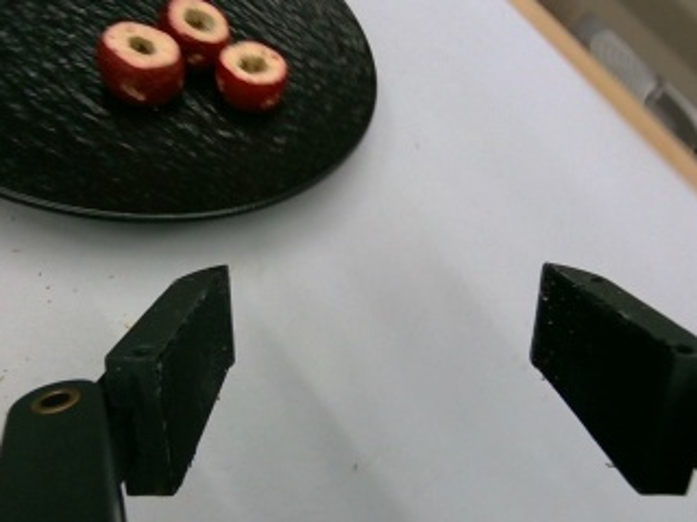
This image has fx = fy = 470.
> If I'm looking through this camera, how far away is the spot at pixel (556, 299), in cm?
9.6 centimetres
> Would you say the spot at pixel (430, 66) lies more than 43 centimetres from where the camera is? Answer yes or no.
No
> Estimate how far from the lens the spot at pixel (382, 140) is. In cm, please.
23.8 centimetres
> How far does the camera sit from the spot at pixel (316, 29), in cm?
23.3 centimetres
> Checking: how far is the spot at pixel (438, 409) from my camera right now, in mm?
177 millimetres
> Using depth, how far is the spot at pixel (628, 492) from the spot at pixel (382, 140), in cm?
18.8 centimetres
